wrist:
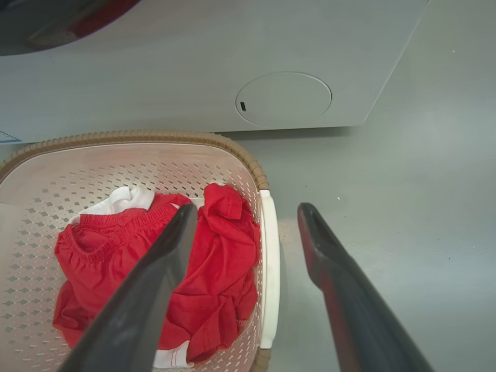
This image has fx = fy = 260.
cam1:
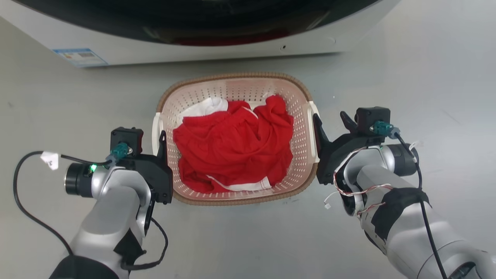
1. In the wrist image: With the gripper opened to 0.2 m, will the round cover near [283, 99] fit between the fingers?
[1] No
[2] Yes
[2]
